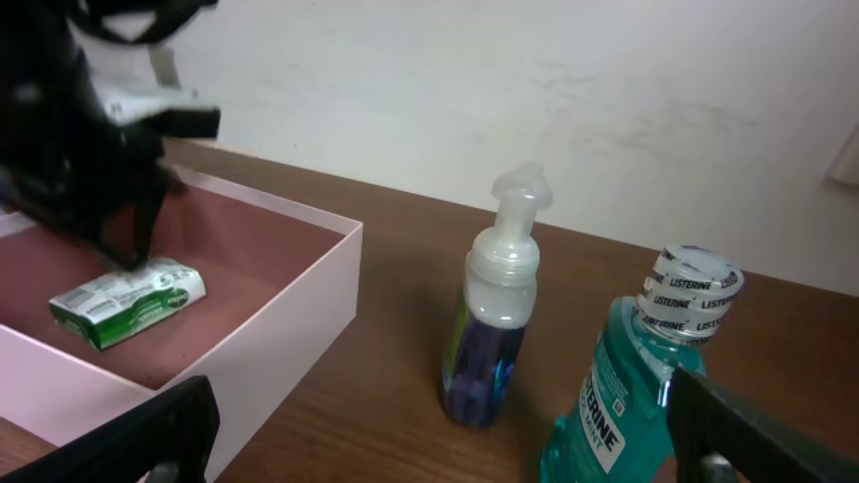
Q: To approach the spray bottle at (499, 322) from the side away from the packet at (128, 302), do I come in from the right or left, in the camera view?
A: right
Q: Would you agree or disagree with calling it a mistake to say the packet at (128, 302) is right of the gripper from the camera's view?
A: agree
